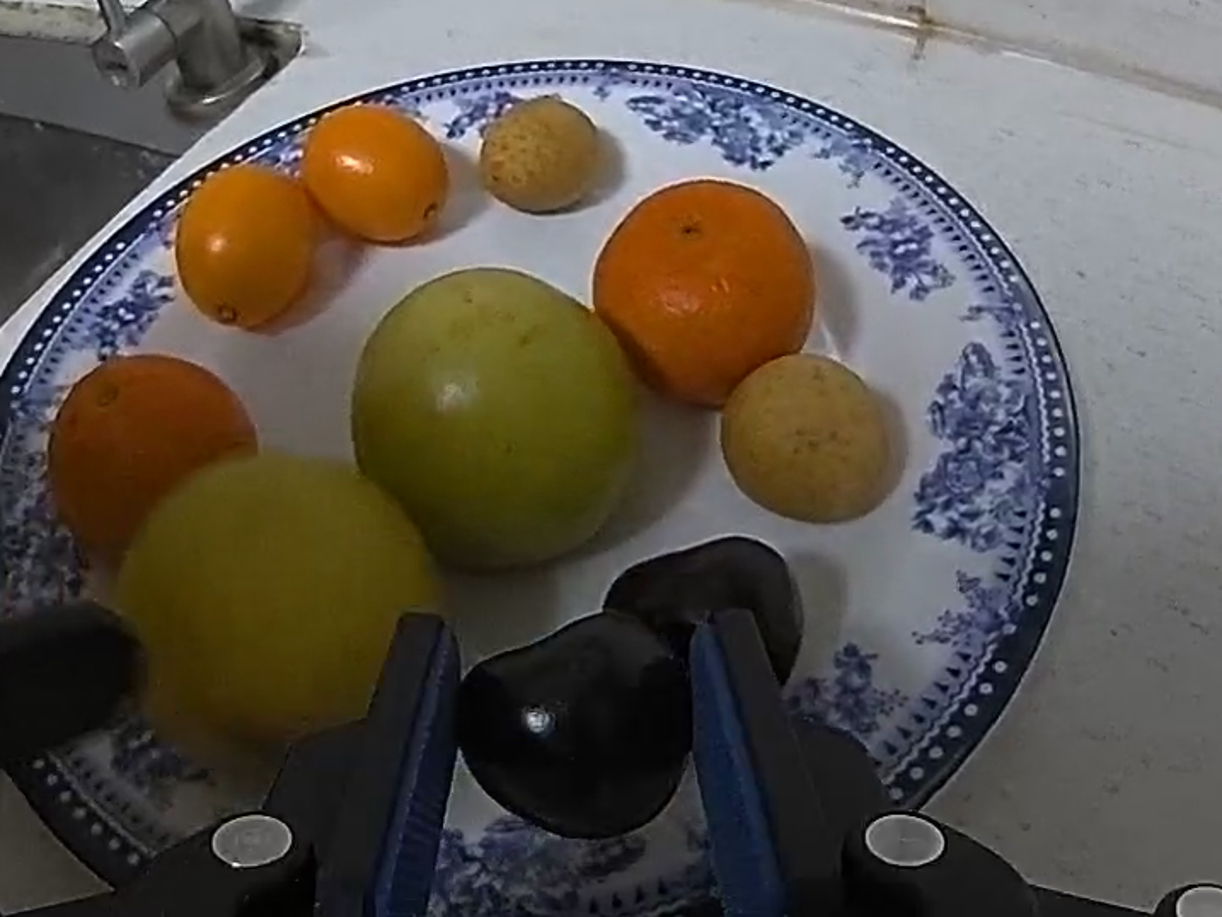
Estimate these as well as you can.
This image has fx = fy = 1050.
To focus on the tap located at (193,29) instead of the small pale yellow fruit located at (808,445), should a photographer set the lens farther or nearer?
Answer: farther
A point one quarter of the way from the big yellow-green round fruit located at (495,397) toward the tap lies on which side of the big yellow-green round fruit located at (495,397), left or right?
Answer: left
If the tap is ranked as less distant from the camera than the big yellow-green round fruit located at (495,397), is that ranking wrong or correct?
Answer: wrong
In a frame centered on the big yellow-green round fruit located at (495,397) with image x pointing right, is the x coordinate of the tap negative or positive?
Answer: negative
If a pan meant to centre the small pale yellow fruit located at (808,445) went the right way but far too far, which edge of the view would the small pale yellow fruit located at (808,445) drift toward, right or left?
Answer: left
